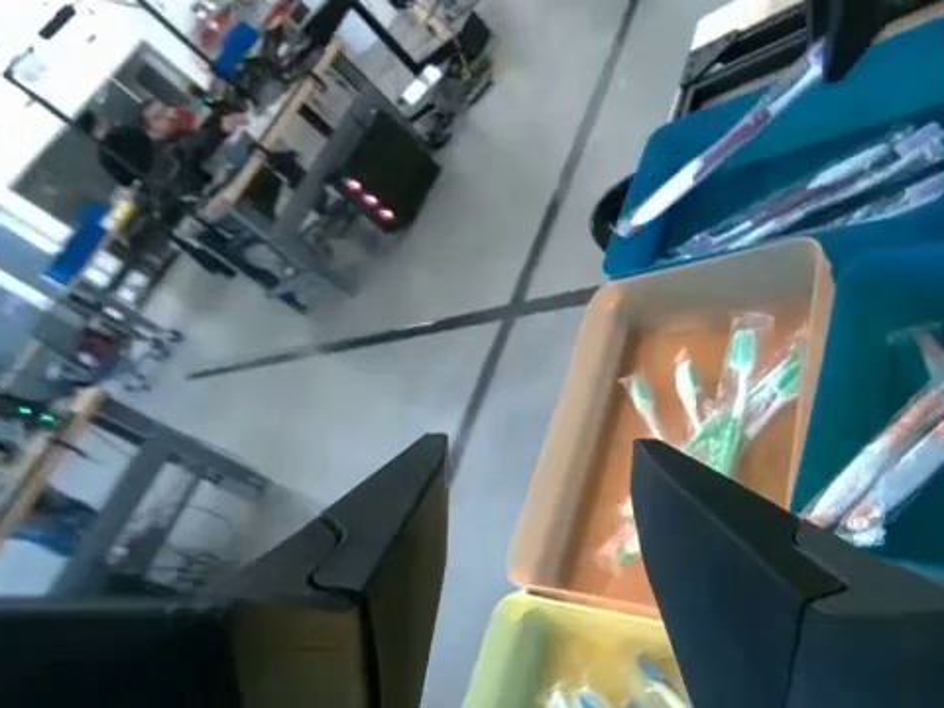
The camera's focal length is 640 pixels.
Prompt: Please say if the orange bin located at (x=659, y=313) is on the left or right of the tool.
Response: right

Prompt: how far forward along the tool axis is the orange bin relative to the finger tips
Response: ~0.420 m

